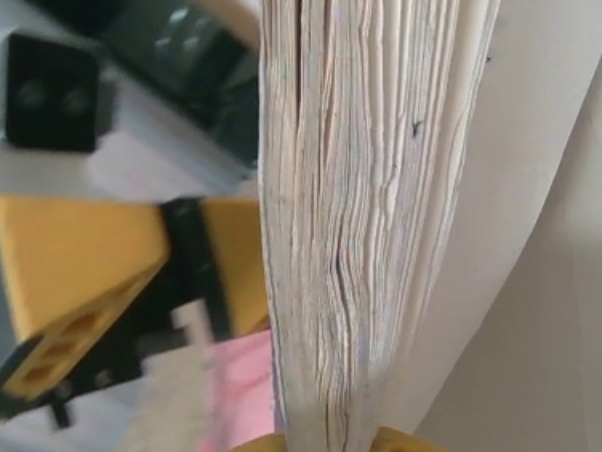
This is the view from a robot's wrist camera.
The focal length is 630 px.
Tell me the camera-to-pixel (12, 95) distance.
219 mm
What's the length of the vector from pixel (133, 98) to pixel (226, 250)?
712 mm
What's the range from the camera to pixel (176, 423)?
725 mm
